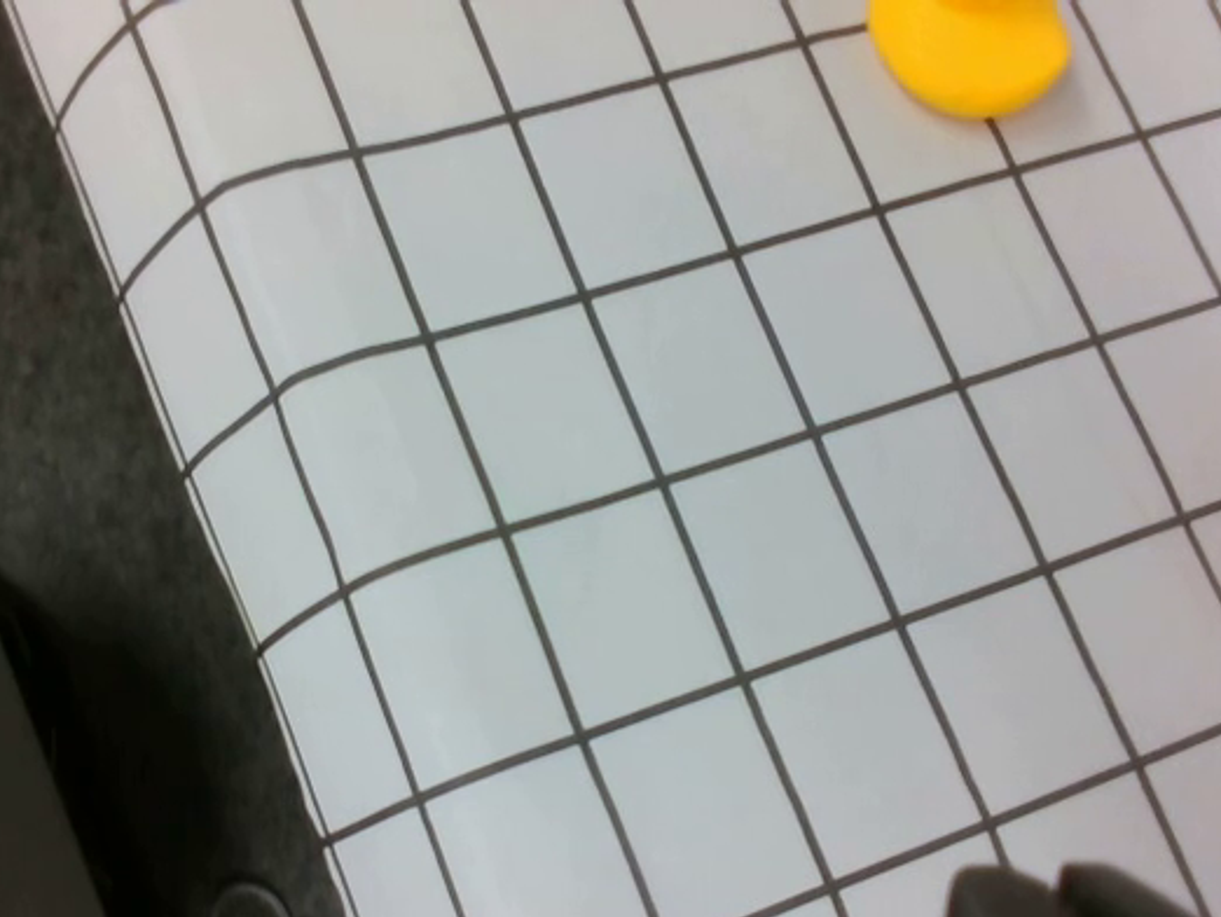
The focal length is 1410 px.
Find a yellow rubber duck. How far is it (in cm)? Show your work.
Position in the image: (967, 57)
Edges: (885, 59), (1067, 59)
Span in pixels = 1067 - 885 = 182 px
Actual span: about 4.5 cm
Distance from the camera = focal length * actual span / span in pixels = 1410 * 4.5 / 182 = 34.9 cm
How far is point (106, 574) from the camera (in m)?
0.82
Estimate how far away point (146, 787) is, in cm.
79.5
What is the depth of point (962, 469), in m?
0.35
